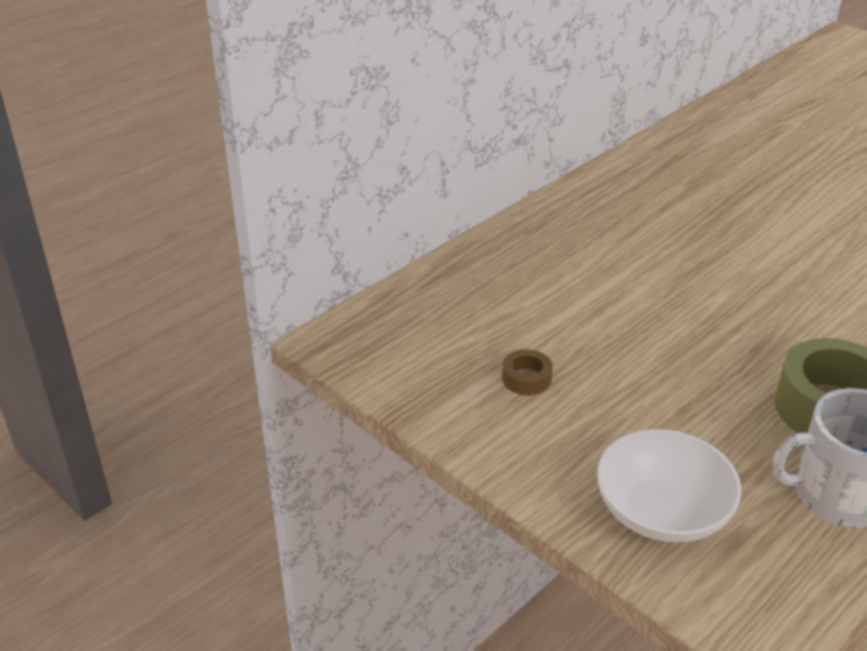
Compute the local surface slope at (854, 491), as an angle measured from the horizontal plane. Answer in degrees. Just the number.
89
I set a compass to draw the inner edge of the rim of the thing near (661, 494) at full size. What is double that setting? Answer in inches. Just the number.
4.8
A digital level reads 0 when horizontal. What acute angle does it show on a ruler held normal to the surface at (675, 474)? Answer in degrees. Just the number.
55
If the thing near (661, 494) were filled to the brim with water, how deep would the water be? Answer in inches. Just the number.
1.4
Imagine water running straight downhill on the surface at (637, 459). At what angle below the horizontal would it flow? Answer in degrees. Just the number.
46
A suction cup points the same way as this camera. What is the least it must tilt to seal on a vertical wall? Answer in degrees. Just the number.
39
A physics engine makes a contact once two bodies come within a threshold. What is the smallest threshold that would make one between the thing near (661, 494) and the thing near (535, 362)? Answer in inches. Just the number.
4.9
